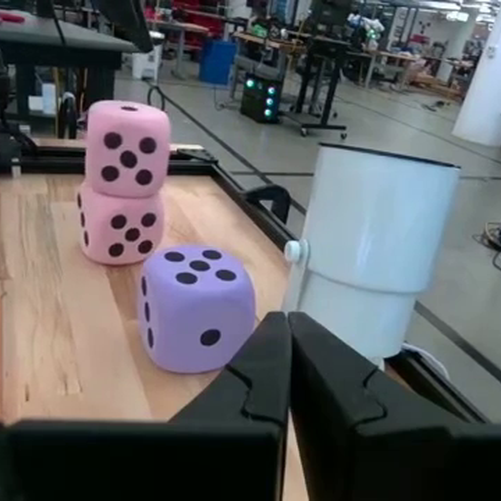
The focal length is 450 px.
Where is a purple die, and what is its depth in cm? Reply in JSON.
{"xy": [195, 291], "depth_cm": 33.8}
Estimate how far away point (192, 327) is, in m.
0.345
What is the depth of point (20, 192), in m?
0.613
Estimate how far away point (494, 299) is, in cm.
233.4
